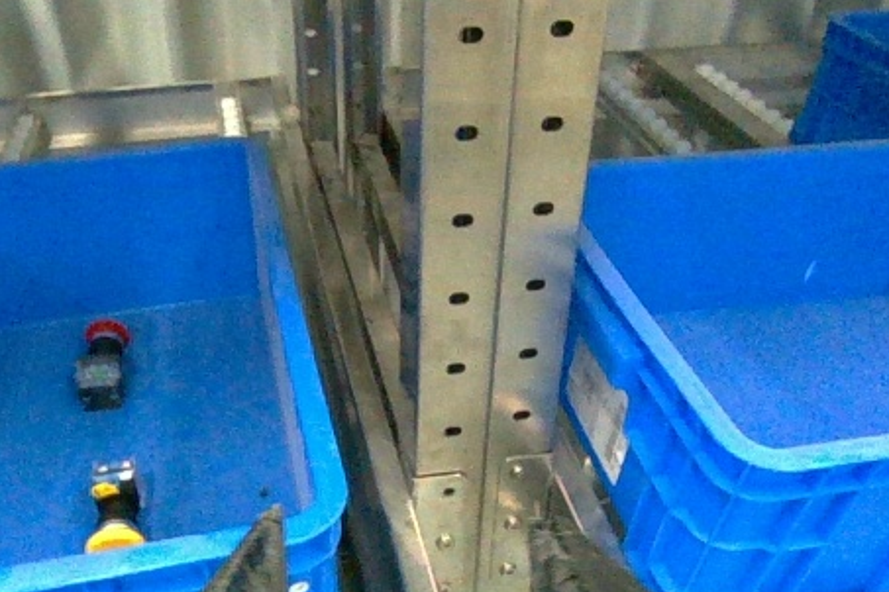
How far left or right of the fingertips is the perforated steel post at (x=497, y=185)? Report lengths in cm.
7.1 centimeters right

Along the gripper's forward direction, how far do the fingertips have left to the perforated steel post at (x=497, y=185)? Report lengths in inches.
around 12.6 inches

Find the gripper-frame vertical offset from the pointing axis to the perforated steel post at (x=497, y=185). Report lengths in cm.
5.0 centimeters down

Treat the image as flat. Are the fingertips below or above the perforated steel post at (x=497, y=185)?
below

